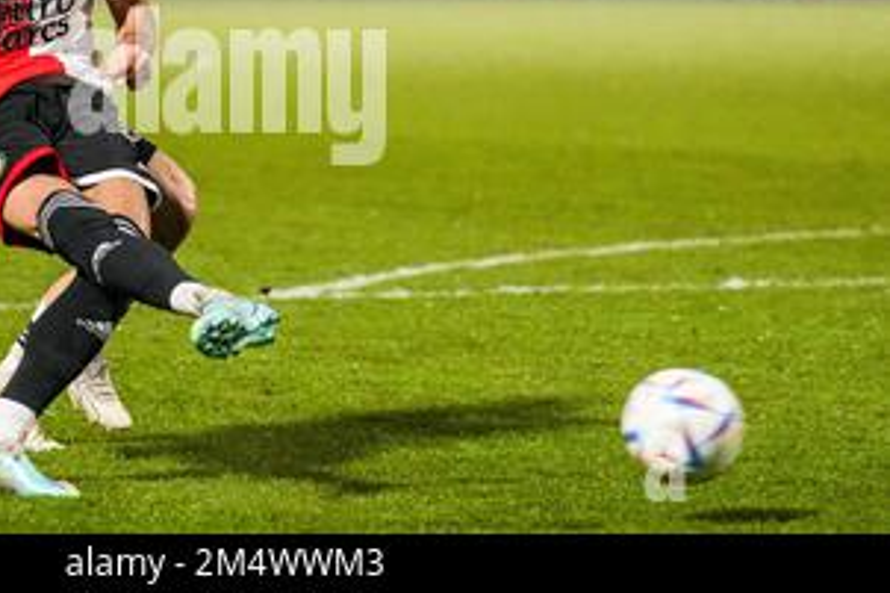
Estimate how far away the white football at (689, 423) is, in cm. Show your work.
Endpoints: (619, 423), (745, 423)
Actual size ~ 32.8 cm
Size in the image = 745 - 619 = 126 px
Focal length ~ 5430 px
Distance from the camera = focal length * actual size / size in the image = 5430 * 32.8 / 126 = 1413.5 cm
